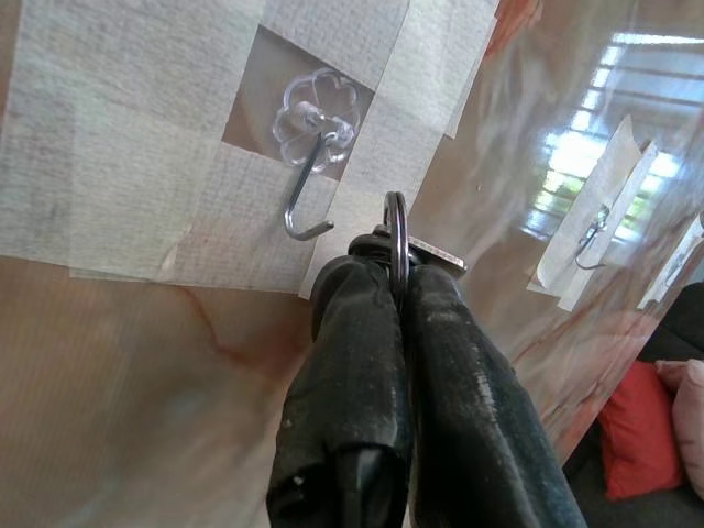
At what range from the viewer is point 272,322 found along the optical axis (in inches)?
4.77

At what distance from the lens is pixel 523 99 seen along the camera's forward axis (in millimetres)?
148

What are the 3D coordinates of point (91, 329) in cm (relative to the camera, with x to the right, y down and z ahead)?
(-5.2, 1.4, 9.0)

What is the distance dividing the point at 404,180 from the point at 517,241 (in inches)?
3.41

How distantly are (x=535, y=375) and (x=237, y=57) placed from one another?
0.943 ft

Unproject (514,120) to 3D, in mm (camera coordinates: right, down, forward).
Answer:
(55, -48, 150)

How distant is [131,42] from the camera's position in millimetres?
72

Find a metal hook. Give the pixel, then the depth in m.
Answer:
(289,209), 0.108 m

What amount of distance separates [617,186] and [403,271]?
0.612ft

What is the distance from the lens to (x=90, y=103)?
7.3 cm

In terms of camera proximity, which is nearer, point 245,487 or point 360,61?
point 360,61

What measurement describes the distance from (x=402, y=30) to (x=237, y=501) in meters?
0.150

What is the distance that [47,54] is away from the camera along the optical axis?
0.218 ft

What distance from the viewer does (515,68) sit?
13.8 cm

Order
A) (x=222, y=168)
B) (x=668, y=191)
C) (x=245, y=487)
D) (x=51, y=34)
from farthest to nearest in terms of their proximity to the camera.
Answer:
(x=668, y=191)
(x=245, y=487)
(x=222, y=168)
(x=51, y=34)

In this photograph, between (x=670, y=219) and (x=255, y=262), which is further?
(x=670, y=219)

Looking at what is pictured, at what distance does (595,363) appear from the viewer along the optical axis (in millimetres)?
404

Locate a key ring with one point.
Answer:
(396, 226)

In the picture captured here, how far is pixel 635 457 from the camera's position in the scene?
32.82 inches
